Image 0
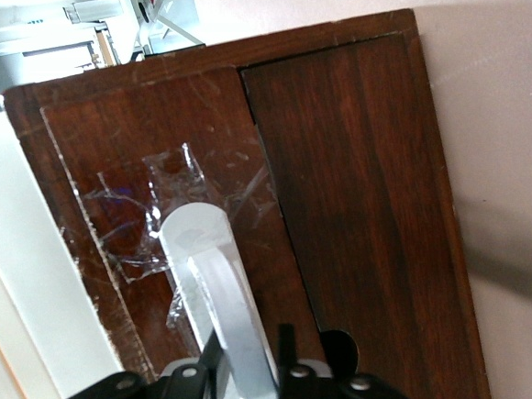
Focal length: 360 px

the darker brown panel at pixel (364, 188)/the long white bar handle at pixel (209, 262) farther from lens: the darker brown panel
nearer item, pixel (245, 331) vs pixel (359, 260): pixel (245, 331)
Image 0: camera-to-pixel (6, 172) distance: 15.4 centimetres
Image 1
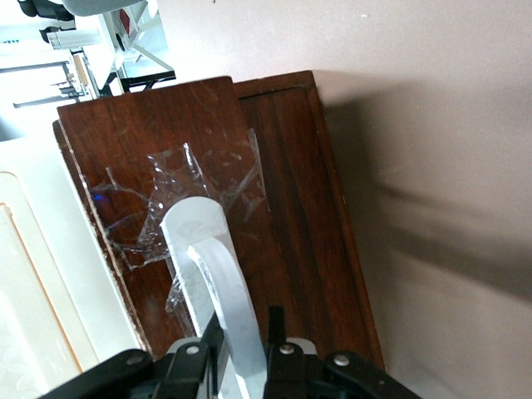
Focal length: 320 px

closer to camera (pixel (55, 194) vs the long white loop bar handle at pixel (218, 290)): the long white loop bar handle at pixel (218, 290)
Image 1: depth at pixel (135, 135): 14.5 centimetres
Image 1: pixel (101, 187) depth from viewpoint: 14.2 centimetres
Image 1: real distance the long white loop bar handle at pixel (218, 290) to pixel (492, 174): 16.8 centimetres
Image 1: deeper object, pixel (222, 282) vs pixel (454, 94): pixel (454, 94)
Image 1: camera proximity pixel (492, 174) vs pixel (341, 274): pixel (492, 174)
